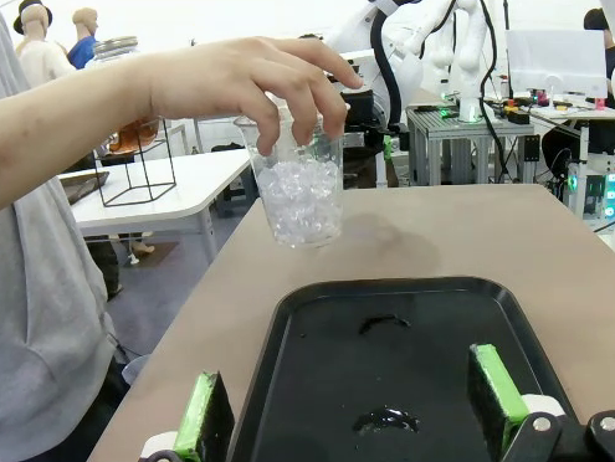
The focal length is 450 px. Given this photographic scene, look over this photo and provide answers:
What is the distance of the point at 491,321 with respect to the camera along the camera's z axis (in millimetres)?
443

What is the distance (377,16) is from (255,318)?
444 millimetres

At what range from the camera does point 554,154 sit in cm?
270.7

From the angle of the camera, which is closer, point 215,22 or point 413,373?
point 413,373

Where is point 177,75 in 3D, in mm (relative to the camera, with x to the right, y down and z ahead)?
(-94, -111, 301)

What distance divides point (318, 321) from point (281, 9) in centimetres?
361.6

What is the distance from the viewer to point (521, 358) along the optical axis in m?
0.381

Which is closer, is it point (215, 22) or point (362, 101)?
point (362, 101)

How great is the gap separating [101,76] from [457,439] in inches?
15.04

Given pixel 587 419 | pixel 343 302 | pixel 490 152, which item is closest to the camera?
pixel 587 419

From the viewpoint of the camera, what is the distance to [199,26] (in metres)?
3.631

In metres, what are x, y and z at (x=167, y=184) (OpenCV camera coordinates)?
(-0.347, -0.114, 1.075)

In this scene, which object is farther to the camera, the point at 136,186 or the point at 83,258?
the point at 136,186

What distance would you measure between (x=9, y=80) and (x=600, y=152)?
3.039 m

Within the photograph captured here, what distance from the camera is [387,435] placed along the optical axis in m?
0.323

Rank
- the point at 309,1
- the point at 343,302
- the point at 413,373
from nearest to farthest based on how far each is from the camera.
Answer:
the point at 413,373
the point at 343,302
the point at 309,1

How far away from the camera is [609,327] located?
1.299ft

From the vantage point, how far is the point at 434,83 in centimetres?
310.8

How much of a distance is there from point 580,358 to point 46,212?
1.904 ft

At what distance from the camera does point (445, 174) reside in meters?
2.644

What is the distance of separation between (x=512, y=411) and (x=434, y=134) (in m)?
2.308

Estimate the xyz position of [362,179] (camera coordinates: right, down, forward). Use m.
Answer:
(0.312, -0.296, 2.563)

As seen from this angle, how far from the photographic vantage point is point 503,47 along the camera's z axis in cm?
293.4
